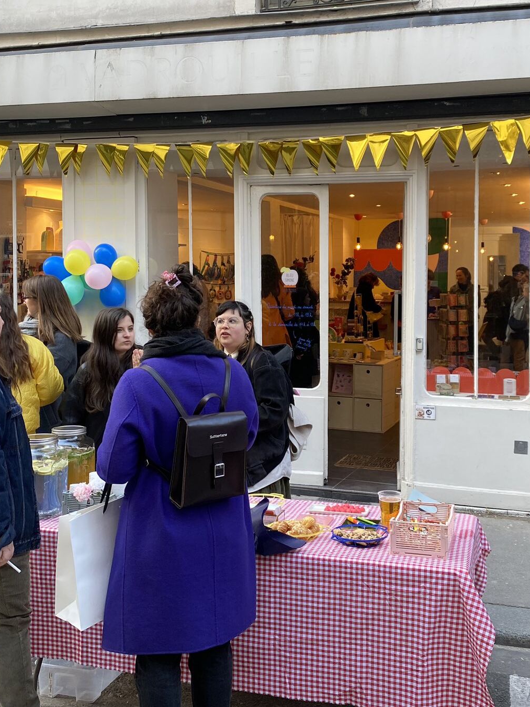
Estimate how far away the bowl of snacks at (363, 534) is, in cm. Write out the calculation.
Endpoints: (331, 534), (388, 534)
Actual size: about 26.1 cm
Size in pixels = 388 - 331 = 57 px
Focal length: about 810 px
Depth = focal length * actual size / size in pixels = 810 * 26.1 / 57 = 370.9 cm
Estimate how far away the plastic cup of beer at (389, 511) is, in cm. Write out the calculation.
Endpoints: (385, 490), (388, 527)
Actual size: about 17.5 cm
Size in pixels = sqrt((388 - 385)^2 + (527 - 490)^2) = 37 px
Depth = focal length * actual size / size in pixels = 810 * 17.5 / 37 = 383.1 cm
